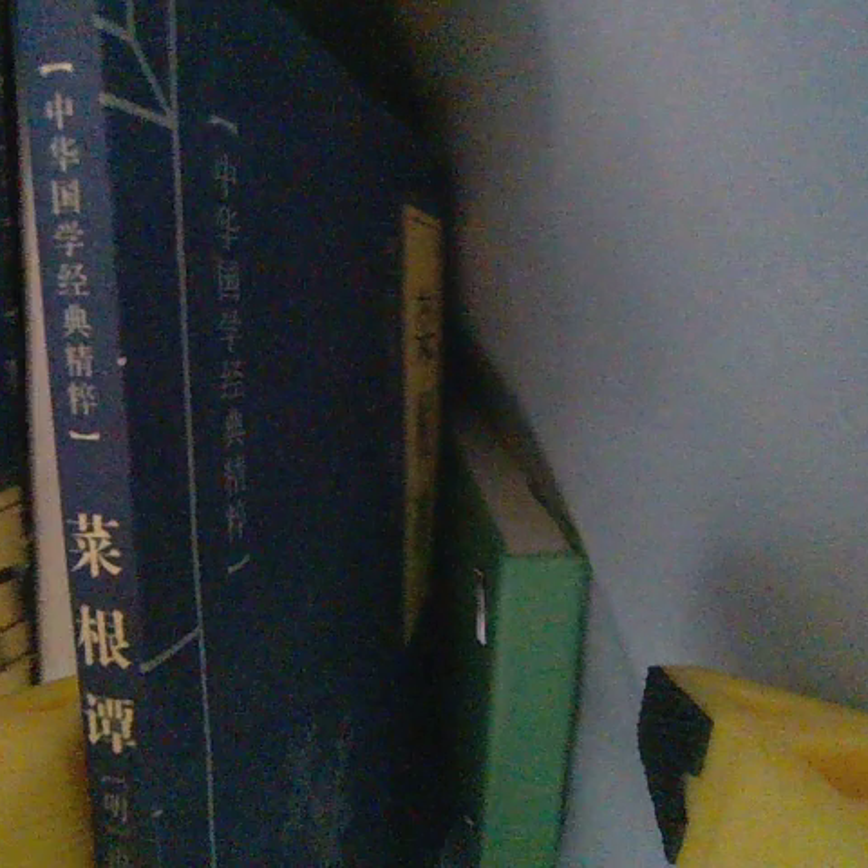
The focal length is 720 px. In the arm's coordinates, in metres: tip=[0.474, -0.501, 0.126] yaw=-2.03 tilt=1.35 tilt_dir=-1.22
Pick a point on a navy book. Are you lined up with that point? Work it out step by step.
Navy book: pixel (239, 239)
Where the gripper would land, going straight down: (280, 697)
Error right in the picture ≈ -0.033 m
Error up in the picture ≈ 0.051 m
Picture right, in the arm's axes = (cos(yaw), sin(yaw)) = (cos(-2.03), sin(-2.03)) = (-0.443, -0.896)
Picture up, in the arm's axes = (-sin(yaw), cos(yaw)) = (0.896, -0.443)
Move = error right × picture right + error up × picture up = -0.033 × (-0.443, -0.896) + 0.051 × (0.896, -0.443) = (0.060, 0.007) m
Target = tip + move = (0.474, -0.501) + (0.060, 0.007) = (0.534, -0.494) m
Distance to move = √(0.060² + 0.007²) = 0.060 m
Lined up (within 0.02 m)? 0.060 ≥ 0.02, so no
